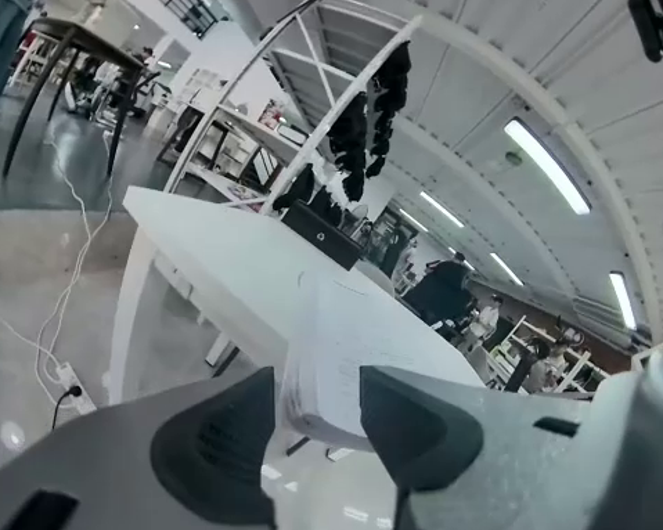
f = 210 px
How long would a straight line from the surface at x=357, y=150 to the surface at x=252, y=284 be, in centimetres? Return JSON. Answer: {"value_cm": 119.3}
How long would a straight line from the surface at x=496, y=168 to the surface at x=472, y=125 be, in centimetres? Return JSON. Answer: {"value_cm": 76.1}
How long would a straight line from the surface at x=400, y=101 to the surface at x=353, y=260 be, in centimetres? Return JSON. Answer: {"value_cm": 115.5}
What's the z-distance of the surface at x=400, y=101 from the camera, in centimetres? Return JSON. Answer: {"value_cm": 105.8}
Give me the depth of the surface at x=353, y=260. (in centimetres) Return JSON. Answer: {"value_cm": 57.2}
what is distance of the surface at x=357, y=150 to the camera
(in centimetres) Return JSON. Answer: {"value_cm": 113.2}
